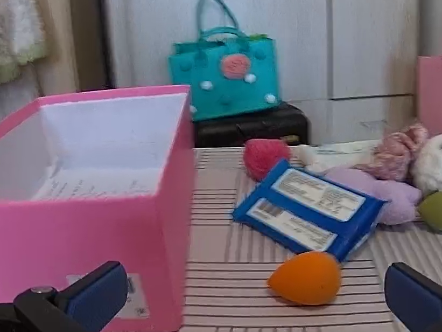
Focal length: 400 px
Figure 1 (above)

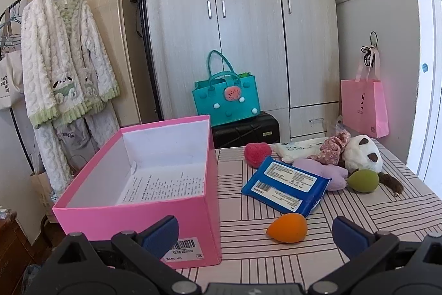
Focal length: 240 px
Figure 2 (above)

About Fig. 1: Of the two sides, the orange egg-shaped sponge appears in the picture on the right.
